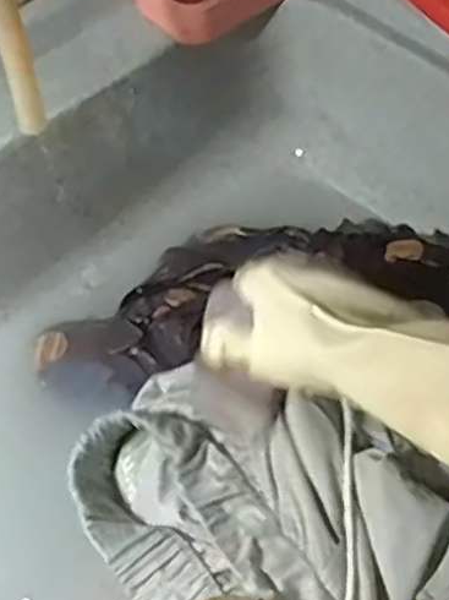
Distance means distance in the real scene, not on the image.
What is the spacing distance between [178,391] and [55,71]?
253mm

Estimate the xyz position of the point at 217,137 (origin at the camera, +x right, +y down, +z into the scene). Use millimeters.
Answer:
(-7, -141, 740)

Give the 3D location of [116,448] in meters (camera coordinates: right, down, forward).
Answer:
(-0.078, 0.108, 0.610)

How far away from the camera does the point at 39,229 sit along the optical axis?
65.7 centimetres

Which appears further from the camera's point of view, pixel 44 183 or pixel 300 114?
pixel 300 114

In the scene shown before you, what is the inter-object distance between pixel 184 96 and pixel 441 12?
21.1 cm

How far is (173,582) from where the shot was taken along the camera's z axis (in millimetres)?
528

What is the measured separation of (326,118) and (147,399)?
0.977 ft

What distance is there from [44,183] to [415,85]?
288 millimetres

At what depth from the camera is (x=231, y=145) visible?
75.2 cm

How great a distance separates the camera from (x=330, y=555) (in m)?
0.504

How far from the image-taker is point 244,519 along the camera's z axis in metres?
0.548

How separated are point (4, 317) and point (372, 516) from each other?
0.340 metres

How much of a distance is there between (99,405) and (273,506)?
0.577 feet

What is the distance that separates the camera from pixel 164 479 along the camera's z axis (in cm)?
58.3

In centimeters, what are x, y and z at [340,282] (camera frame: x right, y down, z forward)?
(6.9, -1.1, 50.7)

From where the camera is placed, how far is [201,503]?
559 millimetres

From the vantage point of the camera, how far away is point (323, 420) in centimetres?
56.9

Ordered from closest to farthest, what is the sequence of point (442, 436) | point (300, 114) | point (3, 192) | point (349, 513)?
point (442, 436) < point (349, 513) < point (3, 192) < point (300, 114)

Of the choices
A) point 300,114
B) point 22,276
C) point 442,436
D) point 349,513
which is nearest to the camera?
point 442,436

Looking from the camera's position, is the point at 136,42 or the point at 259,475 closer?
the point at 259,475

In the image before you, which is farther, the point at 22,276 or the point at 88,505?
the point at 22,276

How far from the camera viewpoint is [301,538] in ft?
1.719
